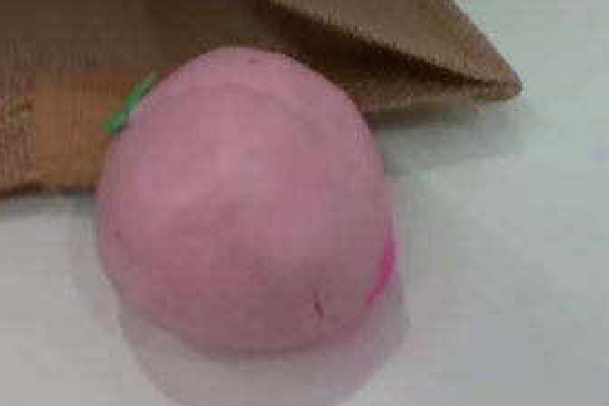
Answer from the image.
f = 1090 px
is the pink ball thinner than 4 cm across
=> No
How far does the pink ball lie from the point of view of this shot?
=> 21.0 cm
